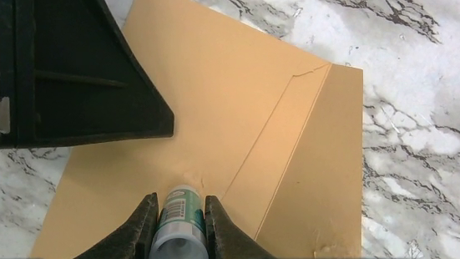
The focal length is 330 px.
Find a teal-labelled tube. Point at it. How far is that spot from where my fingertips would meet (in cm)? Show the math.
Where the fingertips would meet: at (185, 204), depth ≈ 14.9 cm
Teal-labelled tube: at (178, 242), depth ≈ 10.9 cm
Forward = object depth − fingertip depth = 10.9 − 14.9 = -4.0 cm
Right of the fingertips ≈ -0.1 cm
Down from the fingertips ≈ 0.8 cm
Straight-line distance = √(forward² + right² + down²) = √((-4.0)² + (-0.1)² + 0.8²) = 4.1 cm
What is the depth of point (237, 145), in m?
0.18
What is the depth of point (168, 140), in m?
0.18
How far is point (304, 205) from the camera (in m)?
0.18
